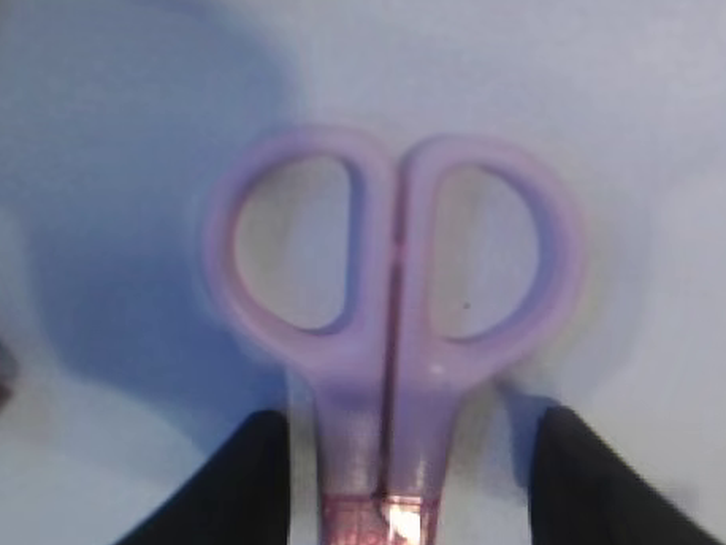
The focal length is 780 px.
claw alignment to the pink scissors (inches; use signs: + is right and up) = -0.1, 0.6
